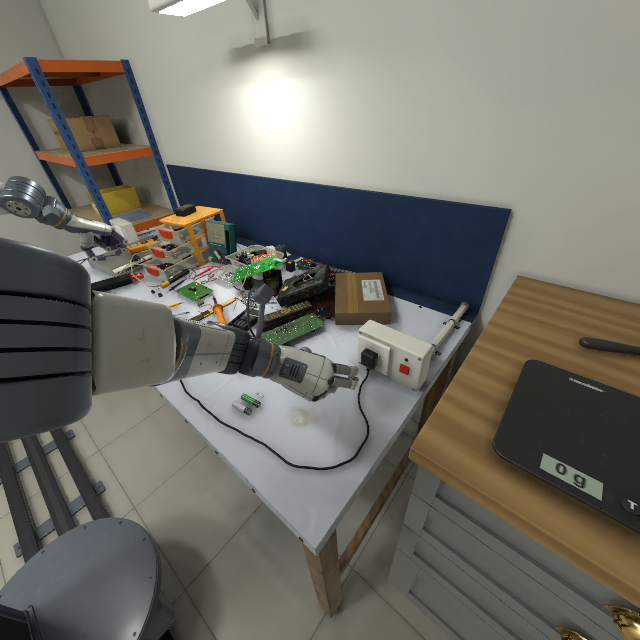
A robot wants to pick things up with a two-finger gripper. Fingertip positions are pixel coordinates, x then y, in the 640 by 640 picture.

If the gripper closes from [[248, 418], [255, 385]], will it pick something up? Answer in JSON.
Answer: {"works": false, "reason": "slips"}

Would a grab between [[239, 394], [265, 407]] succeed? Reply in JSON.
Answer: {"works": true}

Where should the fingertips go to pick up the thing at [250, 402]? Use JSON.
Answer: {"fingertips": [[239, 396], [263, 407]]}

